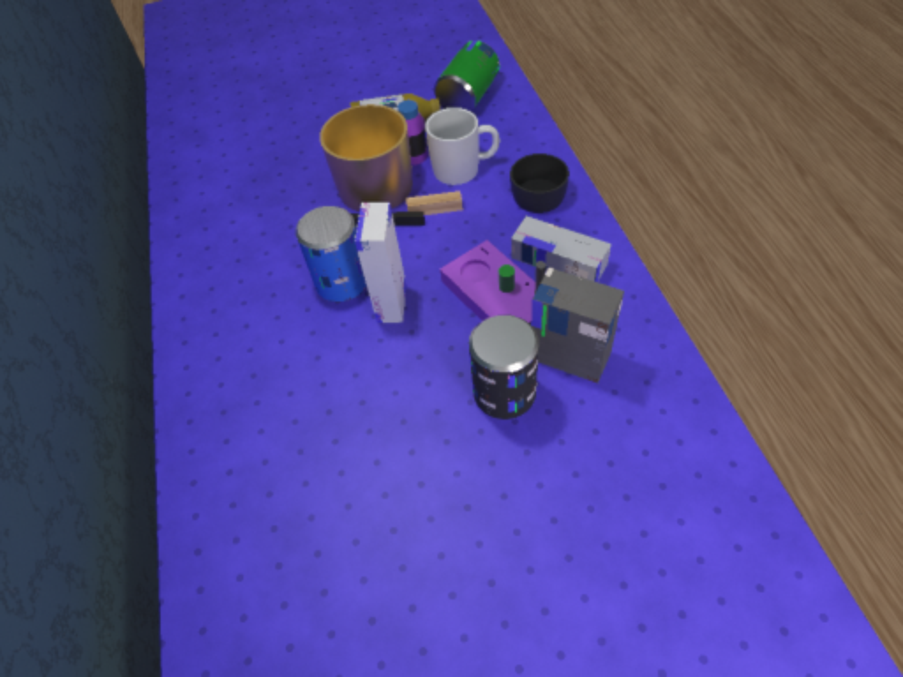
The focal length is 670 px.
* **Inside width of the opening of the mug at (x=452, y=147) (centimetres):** 6.9
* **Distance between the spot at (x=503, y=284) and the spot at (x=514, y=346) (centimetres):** 15.8
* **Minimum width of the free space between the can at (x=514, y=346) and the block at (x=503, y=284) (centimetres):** 2.9
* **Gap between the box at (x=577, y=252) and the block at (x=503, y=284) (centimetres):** 1.8
